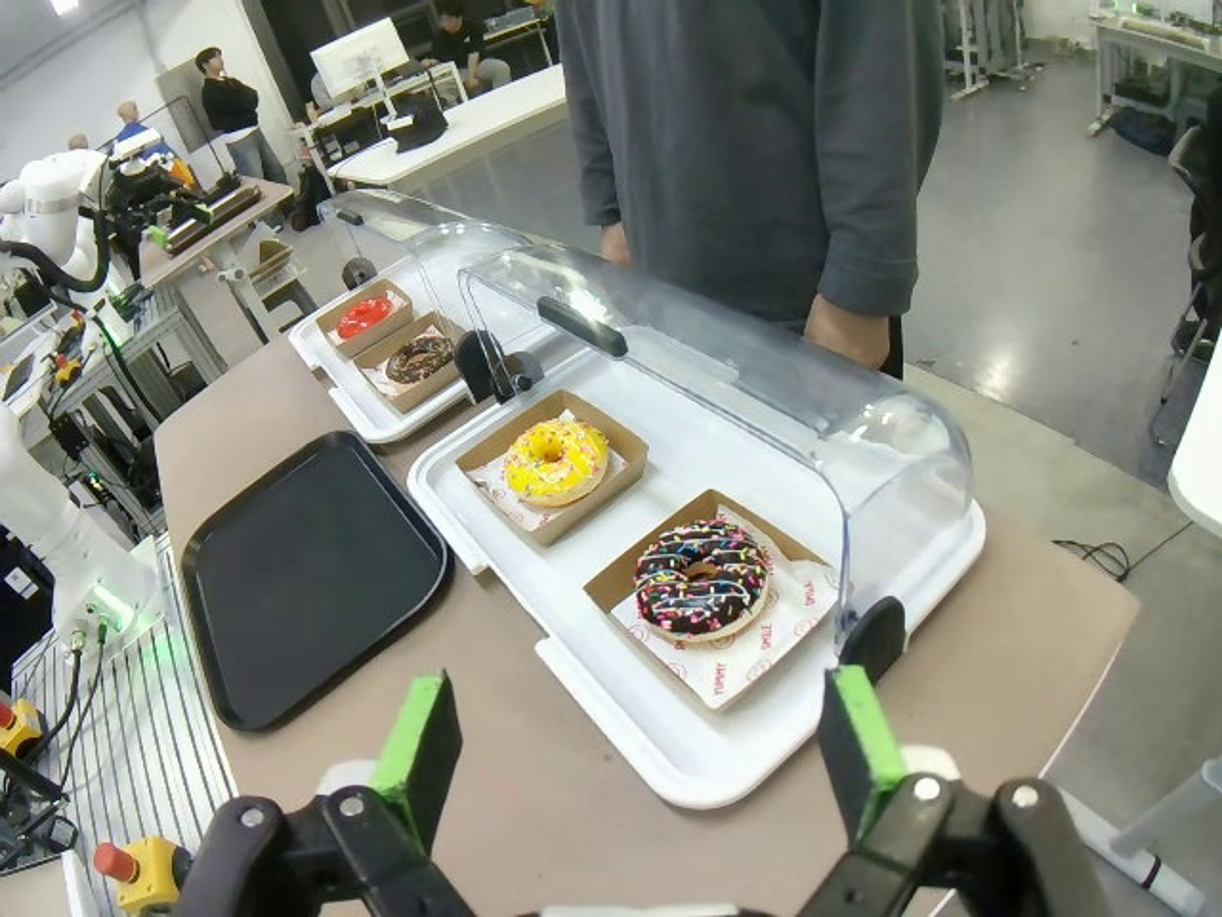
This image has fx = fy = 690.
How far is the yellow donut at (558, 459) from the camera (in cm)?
61.6
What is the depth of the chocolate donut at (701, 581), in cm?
47.0
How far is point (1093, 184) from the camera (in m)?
2.256
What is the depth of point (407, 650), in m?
0.530
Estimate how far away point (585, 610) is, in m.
0.506
